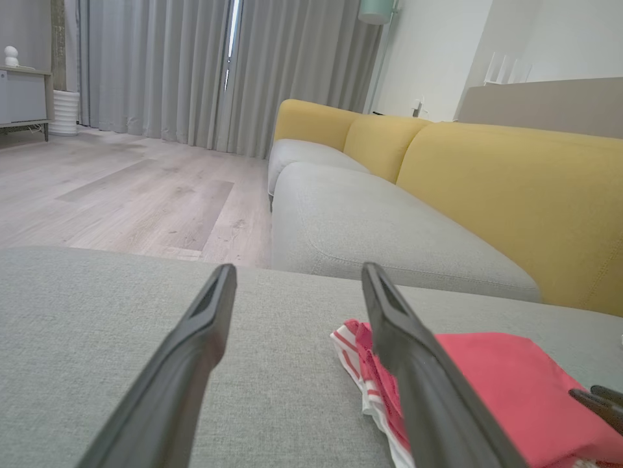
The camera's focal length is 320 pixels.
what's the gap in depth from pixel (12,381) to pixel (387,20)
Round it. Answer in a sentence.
Along the depth axis, pixel (387,20) lies beyond pixel (12,381) by 2.7m.
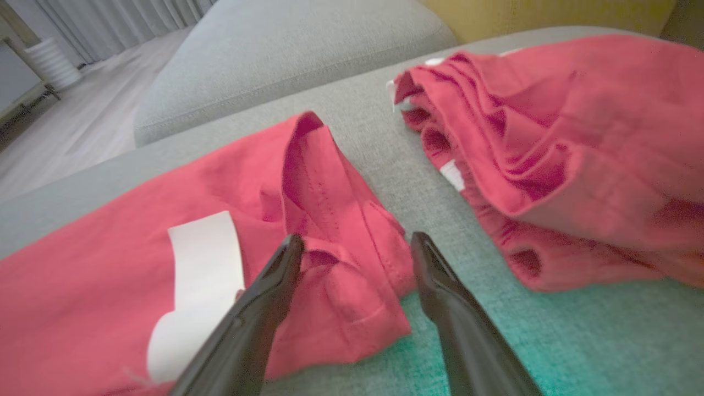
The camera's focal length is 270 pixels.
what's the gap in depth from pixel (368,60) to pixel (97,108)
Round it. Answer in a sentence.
Along the depth axis, pixel (97,108) lies beyond pixel (368,60) by 1.3m.
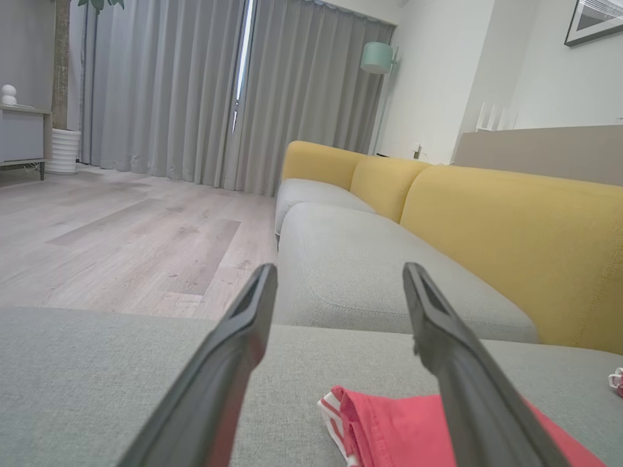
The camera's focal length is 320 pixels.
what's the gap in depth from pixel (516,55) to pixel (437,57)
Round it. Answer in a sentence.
Along the depth axis, pixel (437,57) lies beyond pixel (516,55) by 0.5m.
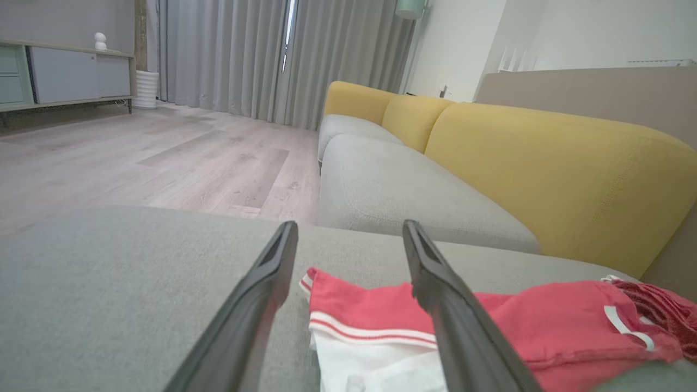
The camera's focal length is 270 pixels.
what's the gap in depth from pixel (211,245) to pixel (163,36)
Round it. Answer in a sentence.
Along the depth axis, pixel (163,36) lies beyond pixel (211,245) by 2.6m.
